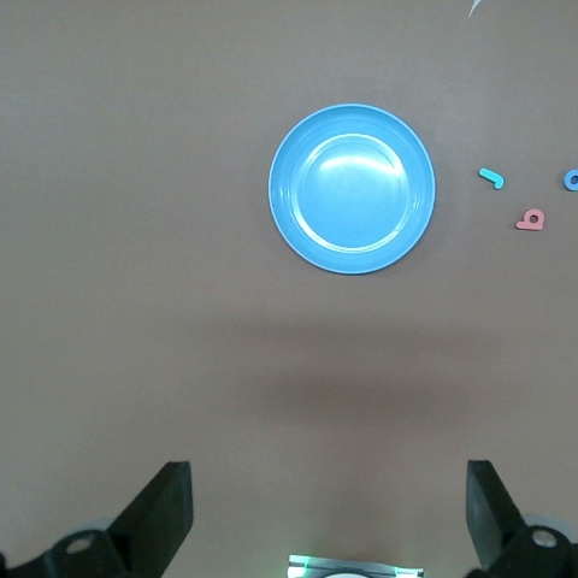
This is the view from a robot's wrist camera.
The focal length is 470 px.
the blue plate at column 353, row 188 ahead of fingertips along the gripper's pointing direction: 420 millimetres
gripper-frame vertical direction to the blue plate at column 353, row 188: up
